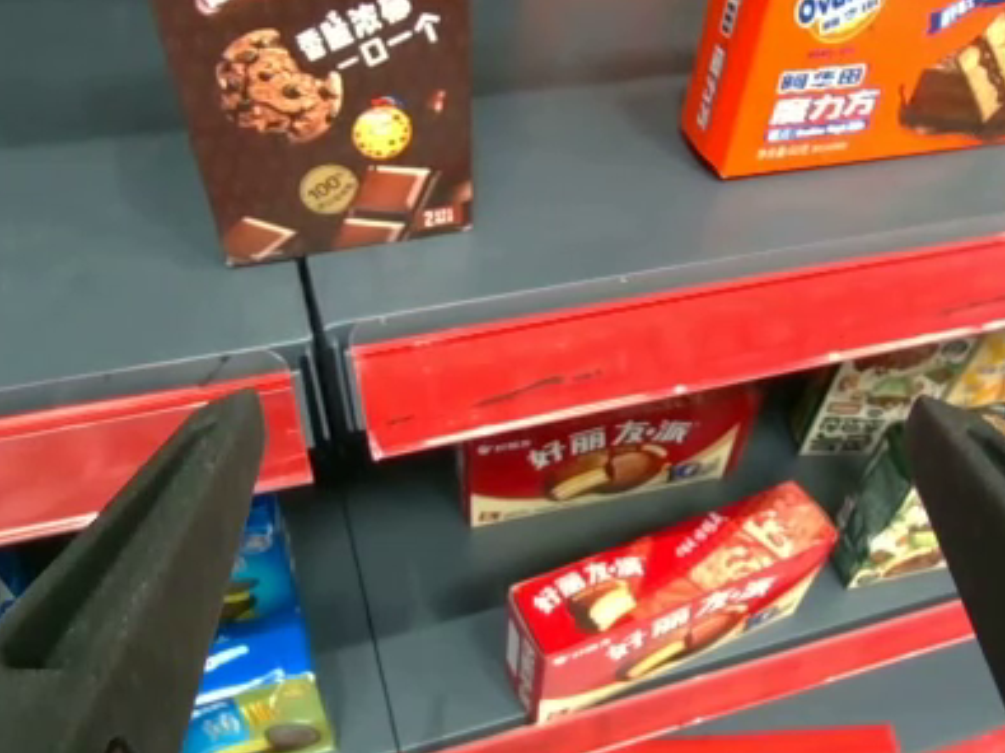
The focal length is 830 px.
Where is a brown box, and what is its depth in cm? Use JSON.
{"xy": [321, 75], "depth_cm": 23.4}
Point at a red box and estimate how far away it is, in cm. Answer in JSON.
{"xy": [672, 594], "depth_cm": 55.9}
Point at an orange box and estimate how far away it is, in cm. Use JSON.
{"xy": [848, 75], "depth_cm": 30.4}
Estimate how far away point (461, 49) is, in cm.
24.1
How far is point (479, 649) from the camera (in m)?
0.628
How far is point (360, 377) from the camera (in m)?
0.258
